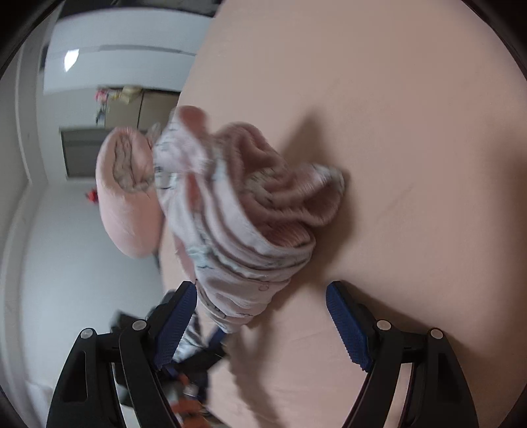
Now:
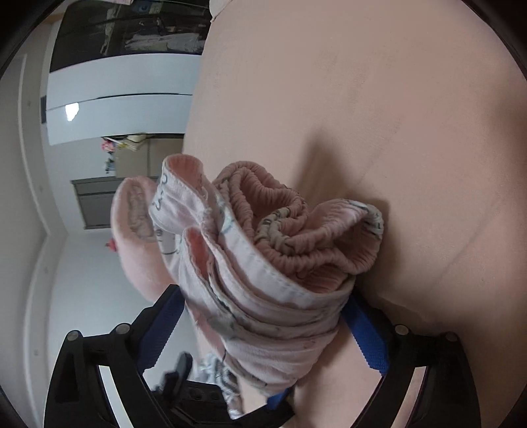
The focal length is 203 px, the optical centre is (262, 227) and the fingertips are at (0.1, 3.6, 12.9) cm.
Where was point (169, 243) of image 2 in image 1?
[165, 180]
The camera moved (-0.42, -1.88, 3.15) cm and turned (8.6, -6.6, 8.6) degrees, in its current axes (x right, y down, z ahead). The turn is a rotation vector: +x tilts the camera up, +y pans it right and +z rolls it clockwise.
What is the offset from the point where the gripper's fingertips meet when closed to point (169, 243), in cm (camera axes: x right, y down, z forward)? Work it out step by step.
In image 1: (165, 180)
Lens distortion: too large to triangulate
Depth by eye ≈ 11.4 cm
Right of the camera ≈ -5.7 cm
Down from the camera ≈ 1.0 cm
From the fingertips = (right, down, depth) - fingertips = (-5.7, 1.0, 11.4) - (0.1, 3.6, 12.9) = (-5.8, -2.6, -1.5) cm
Would the fingertips close on that exact spot? no
